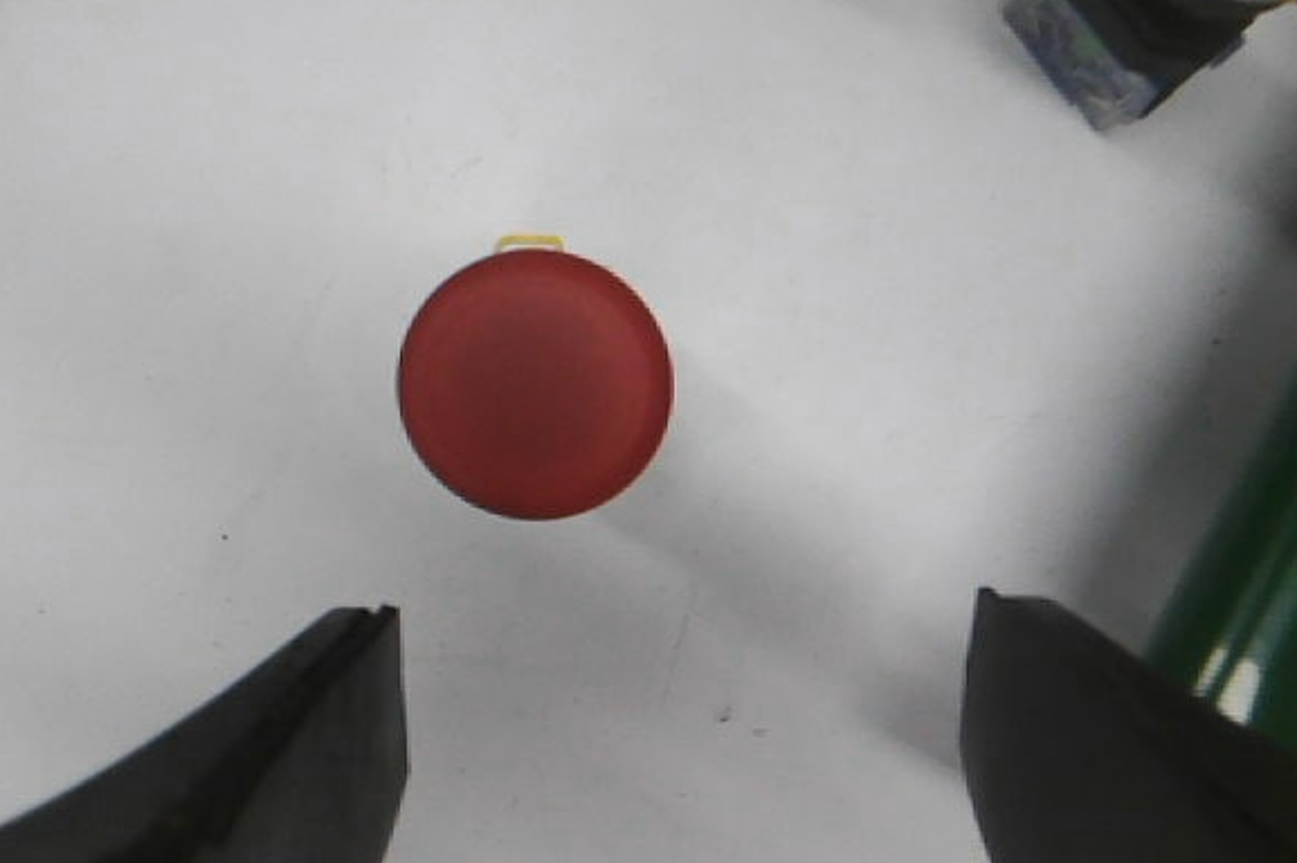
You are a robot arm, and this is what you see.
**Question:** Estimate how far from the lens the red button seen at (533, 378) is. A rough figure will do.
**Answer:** Approximately 6 in.

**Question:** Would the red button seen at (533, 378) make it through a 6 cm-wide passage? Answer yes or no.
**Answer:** Yes.

